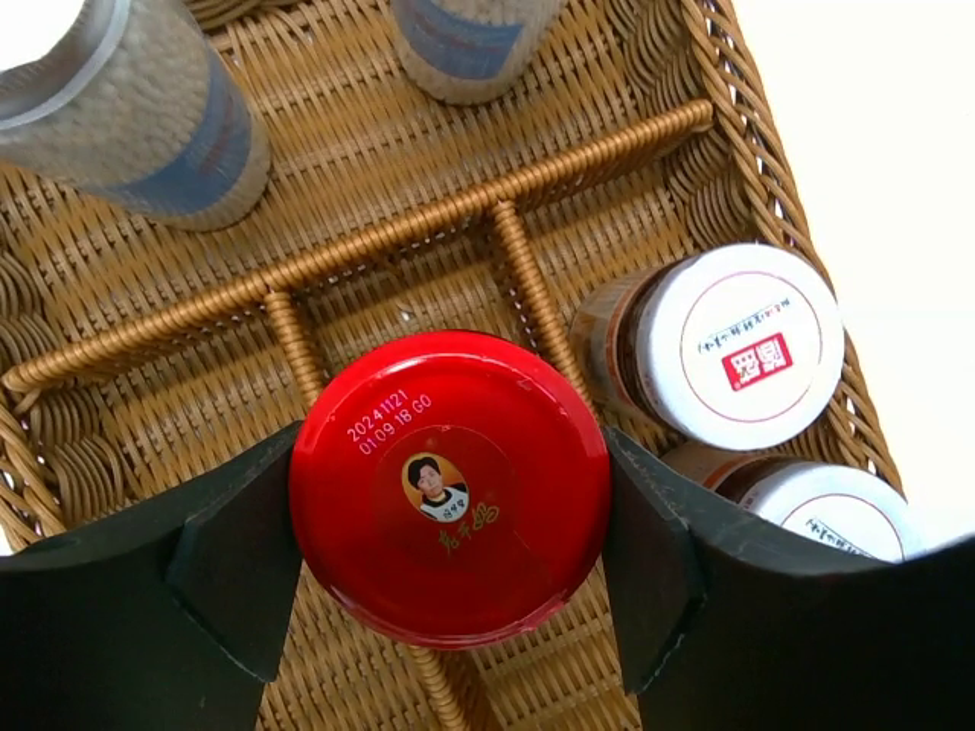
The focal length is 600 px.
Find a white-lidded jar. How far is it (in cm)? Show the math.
Position in the image: (719, 343)
Edges: (685, 260), (743, 449)
Size in pixels = sqrt((743 - 685)^2 + (449 - 260)^2) = 198 px
Actual size ≈ 5.9 cm
Distance from the camera = focal length * actual size / size in pixels = 600 * 5.9 / 198 = 17.9 cm
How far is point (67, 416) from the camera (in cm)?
21.4
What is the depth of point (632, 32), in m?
0.248
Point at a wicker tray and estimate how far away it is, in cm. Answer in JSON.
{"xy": [160, 346], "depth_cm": 21.1}
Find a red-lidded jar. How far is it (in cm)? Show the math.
Position in the image: (451, 460)
Edges: (291, 490), (610, 490)
Size in pixels = 610 - 291 = 319 px
Actual size ≈ 6.2 cm
Distance from the camera = focal length * actual size / size in pixels = 600 * 6.2 / 319 = 11.7 cm
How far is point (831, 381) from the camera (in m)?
0.178
